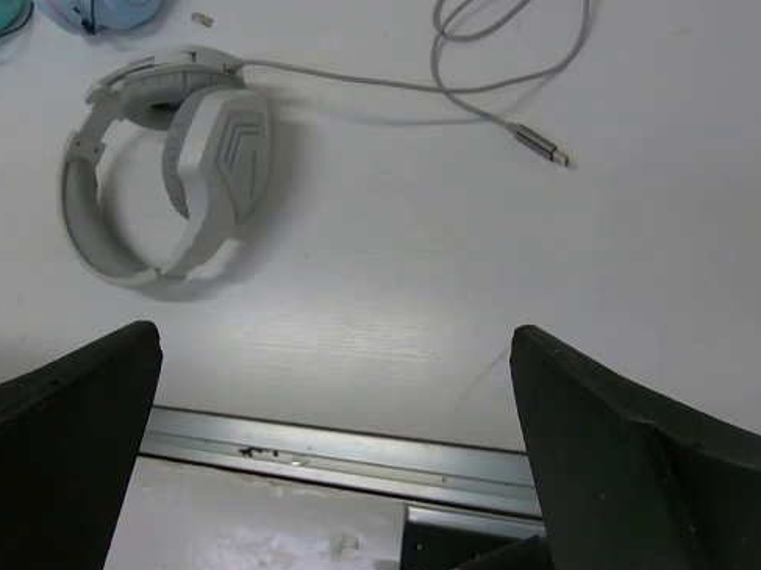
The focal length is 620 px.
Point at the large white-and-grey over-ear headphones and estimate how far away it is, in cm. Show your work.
Position in the image: (188, 94)
Opposite edges: (146, 57), (184, 277)
Size in the image = √((184 - 146)² + (277 - 57)²) = 223 px
Actual size ≈ 18.4 cm
Distance = focal length × actual size / size in the image = 620 × 18.4 / 223 = 51.2 cm
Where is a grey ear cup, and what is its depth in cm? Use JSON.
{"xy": [152, 99], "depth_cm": 51.2}
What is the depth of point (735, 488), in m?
0.06
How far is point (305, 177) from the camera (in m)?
0.54
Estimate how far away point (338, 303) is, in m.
0.50
